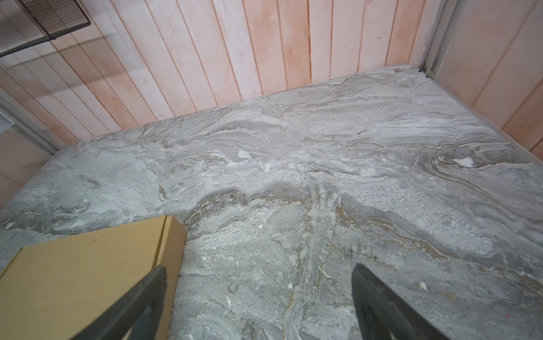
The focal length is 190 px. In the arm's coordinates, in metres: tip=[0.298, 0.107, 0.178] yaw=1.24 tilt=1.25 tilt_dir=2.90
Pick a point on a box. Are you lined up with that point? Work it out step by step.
Box: pixel (65, 278)
Where the gripper would land if it went straight down: (296, 324)
Offset right in the image ≈ -0.305 m
Offset up in the image ≈ 0.055 m
Image right, in the arm's axes = (cos(yaw), sin(yaw)) = (cos(1.24), sin(1.24)) = (0.325, 0.946)
Image up, in the arm's axes = (-sin(yaw), cos(yaw)) = (-0.946, 0.325)
Move = offset right × image right + offset up × image up = -0.305 × (0.325, 0.946) + 0.055 × (-0.946, 0.325) = (-0.151, -0.271) m
Target = tip + move = (0.298, 0.107) + (-0.151, -0.271) = (0.147, -0.164) m
Distance to move = √((-0.151)² + (-0.271)²) = 0.310 m
Lined up (within 0.02 m)? 0.310 ≥ 0.02, so no
